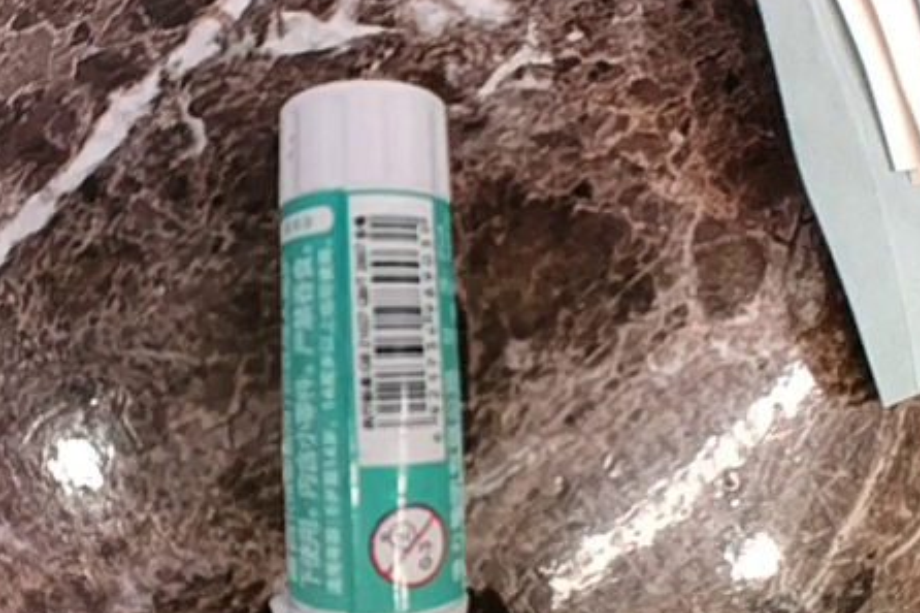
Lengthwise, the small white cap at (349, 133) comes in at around 21 millimetres.
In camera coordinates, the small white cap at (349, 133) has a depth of 87 millimetres.
